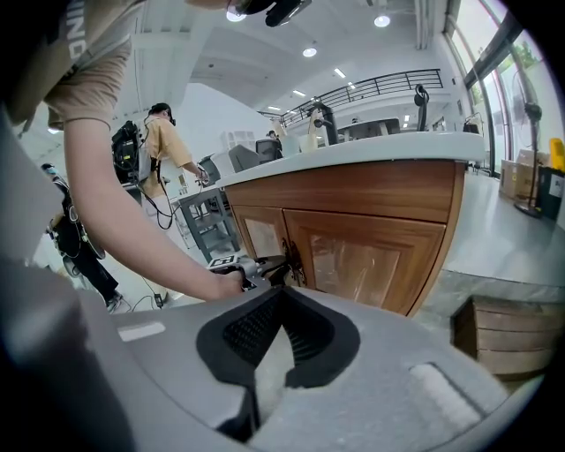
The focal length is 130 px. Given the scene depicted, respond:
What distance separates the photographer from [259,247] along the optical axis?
1.456ft

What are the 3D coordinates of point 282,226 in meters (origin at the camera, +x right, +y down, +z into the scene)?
(-0.005, 0.009, 0.303)

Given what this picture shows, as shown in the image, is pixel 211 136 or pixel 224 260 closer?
pixel 224 260

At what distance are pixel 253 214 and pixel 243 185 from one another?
8.3 centimetres

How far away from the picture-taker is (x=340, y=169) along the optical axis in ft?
0.544

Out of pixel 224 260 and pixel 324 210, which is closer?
pixel 324 210

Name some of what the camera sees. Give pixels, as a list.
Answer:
- tan shirt (163, 146)

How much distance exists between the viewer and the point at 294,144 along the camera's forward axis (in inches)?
20.01

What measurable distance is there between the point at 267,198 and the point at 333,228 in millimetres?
160

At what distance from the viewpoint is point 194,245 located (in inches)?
67.43

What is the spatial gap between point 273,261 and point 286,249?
0.146 feet

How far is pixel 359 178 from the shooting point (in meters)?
0.153

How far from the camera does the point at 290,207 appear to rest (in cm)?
26.1

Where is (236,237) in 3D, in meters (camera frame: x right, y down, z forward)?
(-0.515, 0.155, 1.374)

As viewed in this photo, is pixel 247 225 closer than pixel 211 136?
Yes

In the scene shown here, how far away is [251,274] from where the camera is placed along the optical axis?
251 millimetres

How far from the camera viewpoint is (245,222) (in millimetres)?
424

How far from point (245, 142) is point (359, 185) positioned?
12.711ft
